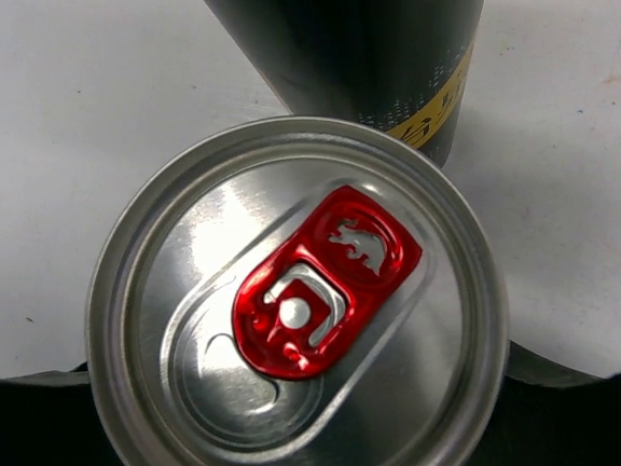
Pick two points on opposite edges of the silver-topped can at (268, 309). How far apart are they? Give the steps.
Real size: about 6.8 cm
Edges: (88, 309), (505, 309)
Size in pixels = 505 - 88 = 417 px
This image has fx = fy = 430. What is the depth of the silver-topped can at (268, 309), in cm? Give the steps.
Distance = focal length * real size / size in pixels = 430 * 6.8 / 417 = 7.0 cm
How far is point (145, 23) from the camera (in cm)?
21.8
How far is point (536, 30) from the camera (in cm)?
18.8
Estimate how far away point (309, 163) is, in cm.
7.6
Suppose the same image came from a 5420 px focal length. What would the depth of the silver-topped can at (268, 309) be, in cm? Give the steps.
Distance = focal length * real size / size in pixels = 5420 * 6.8 / 417 = 88.4 cm
